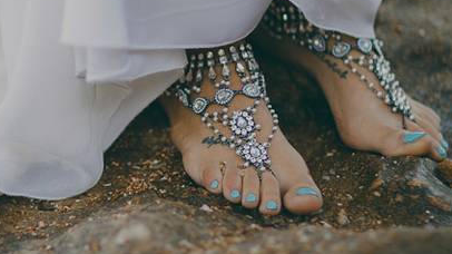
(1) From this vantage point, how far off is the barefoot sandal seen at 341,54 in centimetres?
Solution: I'd say 88.9 cm.
